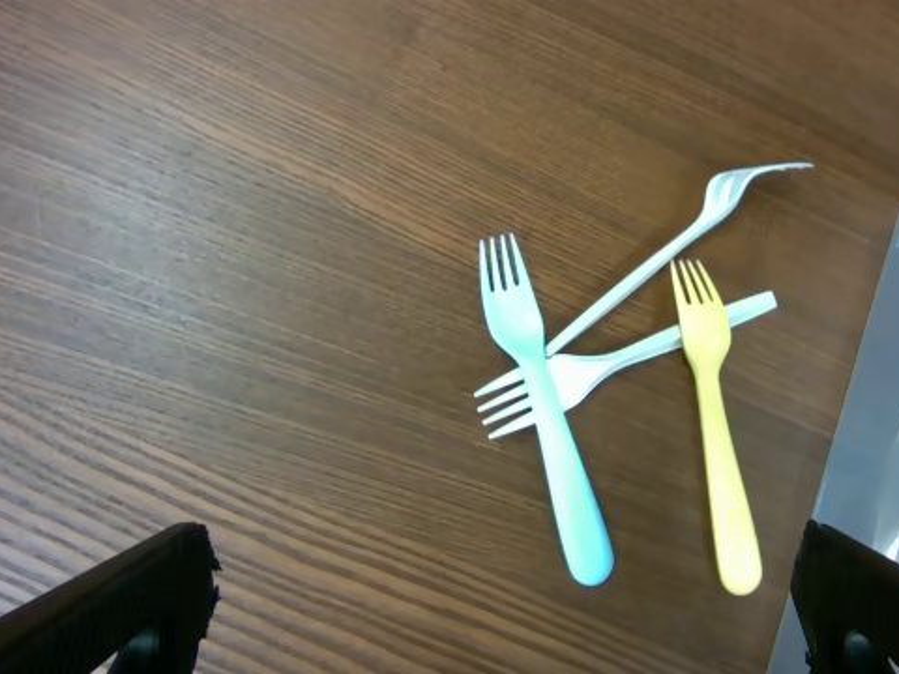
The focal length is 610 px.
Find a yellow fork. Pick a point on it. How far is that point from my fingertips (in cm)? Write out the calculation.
Where the fingertips would meet: at (500, 553), depth ≈ 9.5 cm
Yellow fork: at (714, 440), depth ≈ 28.6 cm
Ahead = object depth − fingertip depth = 28.6 − 9.5 = 19.1 cm
Right of the fingertips ≈ 9.9 cm
Down from the fingertips ≈ 1.5 cm
Distance = √(ahead² + right² + down²) = √(19.1² + 9.9² + 1.5²) = 21.6 cm
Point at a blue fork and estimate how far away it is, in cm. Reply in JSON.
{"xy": [544, 431], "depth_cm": 26.6}
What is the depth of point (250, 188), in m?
0.259
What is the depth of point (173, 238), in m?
0.249
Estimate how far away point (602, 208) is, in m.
0.293
